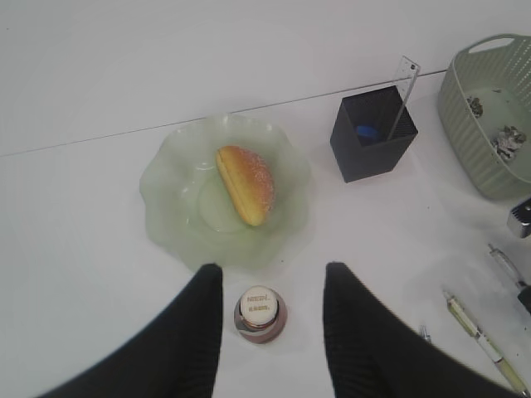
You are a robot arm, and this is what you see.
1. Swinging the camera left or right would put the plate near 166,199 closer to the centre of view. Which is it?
Left
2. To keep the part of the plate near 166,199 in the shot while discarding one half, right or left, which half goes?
Right
